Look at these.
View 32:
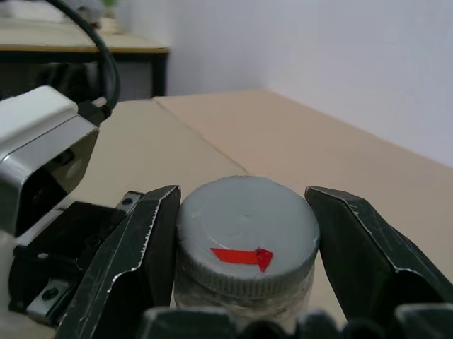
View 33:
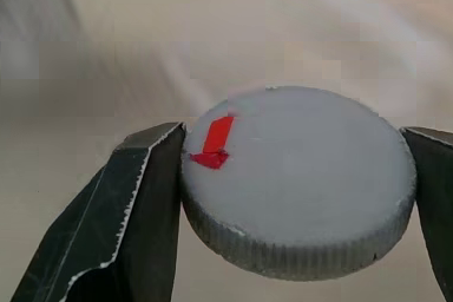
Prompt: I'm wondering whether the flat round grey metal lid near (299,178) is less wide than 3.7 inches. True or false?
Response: true

